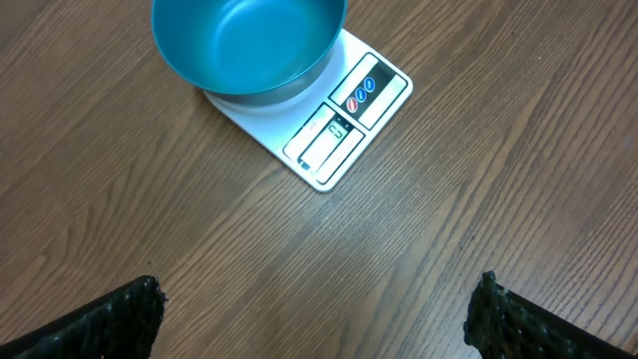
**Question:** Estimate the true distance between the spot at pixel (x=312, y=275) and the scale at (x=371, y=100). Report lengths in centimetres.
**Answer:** Around 18.7 centimetres.

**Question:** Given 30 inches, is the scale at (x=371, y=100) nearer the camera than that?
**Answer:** Yes.

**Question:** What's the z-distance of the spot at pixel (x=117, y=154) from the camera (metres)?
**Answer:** Around 0.361 metres.

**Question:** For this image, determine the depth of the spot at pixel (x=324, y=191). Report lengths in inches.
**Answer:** Around 12.6 inches.

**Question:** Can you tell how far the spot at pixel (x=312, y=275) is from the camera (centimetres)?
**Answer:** Around 31.9 centimetres.

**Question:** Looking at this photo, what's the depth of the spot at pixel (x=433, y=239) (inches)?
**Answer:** Around 12.5 inches.

